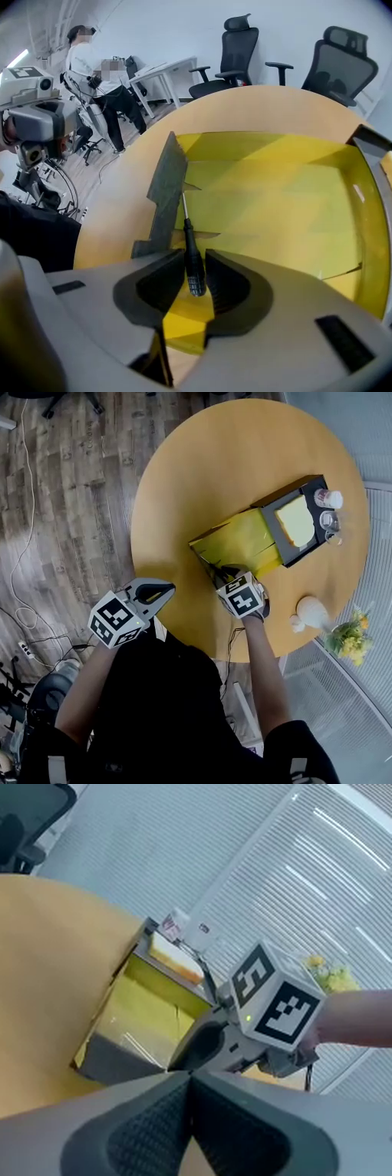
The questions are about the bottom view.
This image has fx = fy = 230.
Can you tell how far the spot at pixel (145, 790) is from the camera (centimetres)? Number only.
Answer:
98.4
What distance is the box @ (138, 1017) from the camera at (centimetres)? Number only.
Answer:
34.5
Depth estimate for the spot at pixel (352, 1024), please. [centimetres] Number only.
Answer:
21.8
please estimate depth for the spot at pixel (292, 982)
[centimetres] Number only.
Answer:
18.5
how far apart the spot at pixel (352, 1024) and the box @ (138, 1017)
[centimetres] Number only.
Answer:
28.4
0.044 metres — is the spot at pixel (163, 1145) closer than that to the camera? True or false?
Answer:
False.
